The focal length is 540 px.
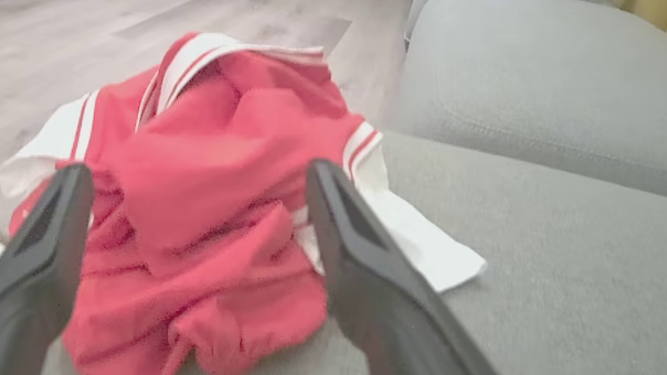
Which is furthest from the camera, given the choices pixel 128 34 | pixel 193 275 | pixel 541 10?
pixel 128 34

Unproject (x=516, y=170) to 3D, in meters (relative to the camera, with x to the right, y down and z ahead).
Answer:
(0.155, -0.017, 0.524)

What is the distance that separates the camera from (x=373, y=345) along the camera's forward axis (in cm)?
8.1

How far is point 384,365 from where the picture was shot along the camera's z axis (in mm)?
77

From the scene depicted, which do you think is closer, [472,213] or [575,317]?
[575,317]

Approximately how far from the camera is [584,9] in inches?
58.42

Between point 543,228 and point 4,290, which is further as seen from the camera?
point 543,228

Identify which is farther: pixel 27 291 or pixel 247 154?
pixel 247 154

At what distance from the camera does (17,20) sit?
171.1 cm

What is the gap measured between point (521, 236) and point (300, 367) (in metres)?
0.21

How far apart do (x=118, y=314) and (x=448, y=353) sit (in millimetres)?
199

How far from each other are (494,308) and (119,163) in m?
0.23

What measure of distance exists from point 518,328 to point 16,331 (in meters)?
0.31

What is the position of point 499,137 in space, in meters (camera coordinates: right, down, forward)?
(0.197, -0.064, 0.722)

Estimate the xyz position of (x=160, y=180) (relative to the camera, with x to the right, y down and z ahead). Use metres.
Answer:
(-0.082, -0.003, 0.250)

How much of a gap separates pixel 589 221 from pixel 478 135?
0.930ft

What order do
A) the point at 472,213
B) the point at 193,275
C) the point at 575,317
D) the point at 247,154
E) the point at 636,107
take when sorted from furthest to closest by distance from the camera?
the point at 636,107, the point at 472,213, the point at 575,317, the point at 247,154, the point at 193,275

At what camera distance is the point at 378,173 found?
384mm

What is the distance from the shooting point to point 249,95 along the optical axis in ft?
1.00

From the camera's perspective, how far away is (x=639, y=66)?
0.99 m

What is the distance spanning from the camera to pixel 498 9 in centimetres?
125.6

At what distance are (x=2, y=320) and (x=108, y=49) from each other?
176.3 centimetres

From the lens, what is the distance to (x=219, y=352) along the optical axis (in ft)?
0.79
